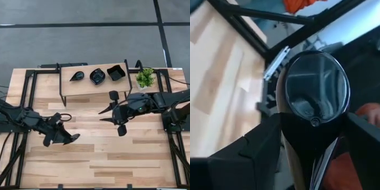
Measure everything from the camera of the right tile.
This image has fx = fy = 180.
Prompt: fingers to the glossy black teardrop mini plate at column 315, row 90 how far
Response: approximately 2.0 centimeters

